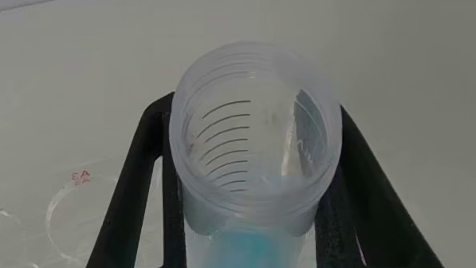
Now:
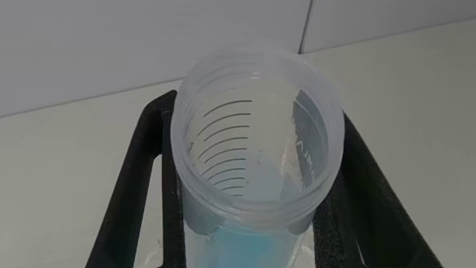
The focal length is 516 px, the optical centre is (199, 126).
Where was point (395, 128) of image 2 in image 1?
[434, 43]
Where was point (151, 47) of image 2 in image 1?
out of view
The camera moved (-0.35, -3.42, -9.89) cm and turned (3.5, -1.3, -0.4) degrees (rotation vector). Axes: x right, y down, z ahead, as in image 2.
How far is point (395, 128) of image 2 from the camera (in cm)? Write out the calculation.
Match in image 1: (434, 43)
Lens distortion: small
Corrected for the turn = (434, 43) rotated by (-3.5, 1.3, 0.4) degrees = (447, 76)
Shift in x = 447 − 395 = 52 px
Pixels from centre = 447 − 199 = 248 px
Depth = (focal length × move right − pixels from centre × move ahead) / shift = (516 × (-0.35) − 248 × (-9.89)) / 52 = (-180.6 − (-2452.72)) / 52 = 2272.12 / 52 = 43.7 cm
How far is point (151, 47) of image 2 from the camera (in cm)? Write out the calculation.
Match in image 1: out of view, so can't triangulate
Depth by eye ≈ 41.5 cm
